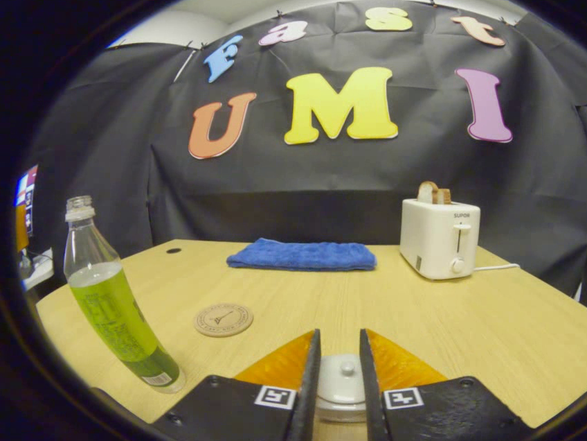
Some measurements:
- lens-to-round coaster seen at (223, 320) distance: 11.4 inches
- the wooden table seen at (522, 325) range from camera: 6.1 inches
- 3D distance between the wooden table seen at (522, 325) and the white teapot lid seen at (340, 385): 11.6 inches
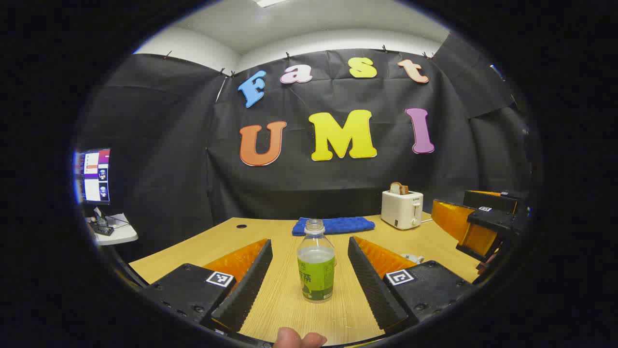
- lens-to-folded blue cloth seen at (333, 225) distance: 22.4 inches
- the white toaster seen at (401, 209) range from camera: 18.6 inches
- 3D distance between the folded blue cloth seen at (333, 225) and the wooden table seen at (270, 232): 10.0 inches
